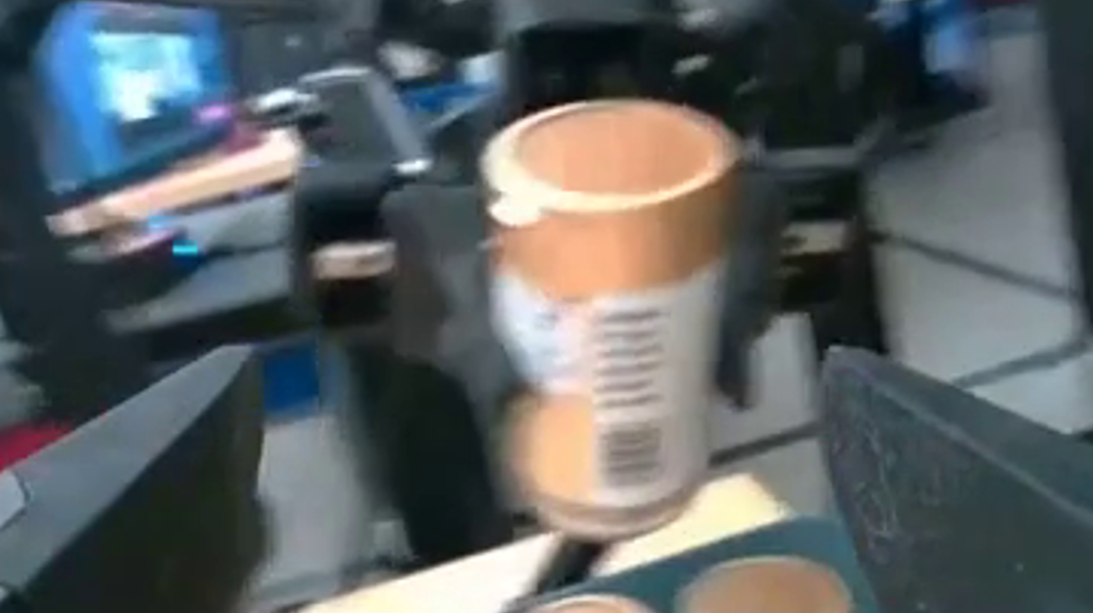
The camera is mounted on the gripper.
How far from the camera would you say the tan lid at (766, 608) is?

37 cm

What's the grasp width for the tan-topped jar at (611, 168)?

6 cm

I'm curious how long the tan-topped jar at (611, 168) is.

12 cm

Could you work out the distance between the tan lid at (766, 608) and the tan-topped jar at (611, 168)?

21 cm

